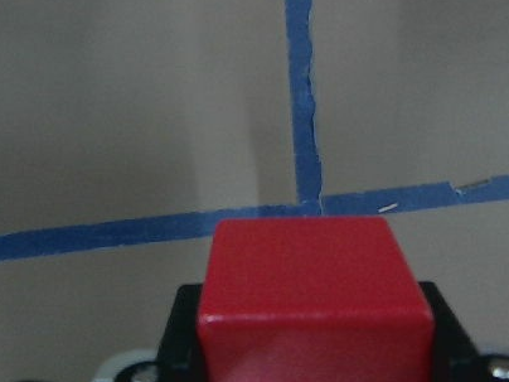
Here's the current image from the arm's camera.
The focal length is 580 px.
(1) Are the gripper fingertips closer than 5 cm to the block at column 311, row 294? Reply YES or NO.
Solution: YES
